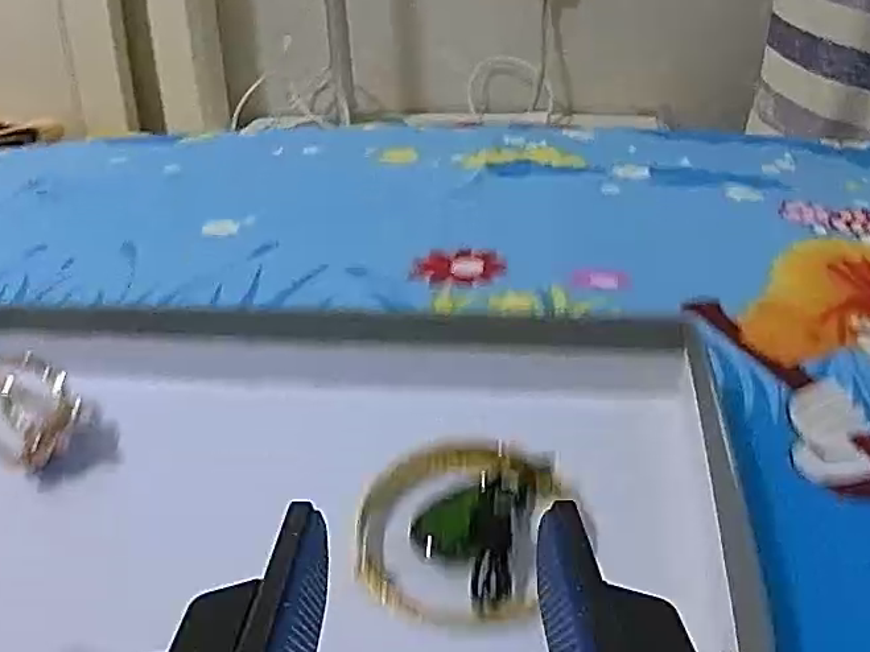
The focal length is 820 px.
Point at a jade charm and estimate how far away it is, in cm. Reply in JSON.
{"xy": [471, 521], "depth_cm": 21.4}
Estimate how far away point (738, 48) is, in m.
0.864
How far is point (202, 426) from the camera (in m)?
0.264
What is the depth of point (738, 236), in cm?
36.0
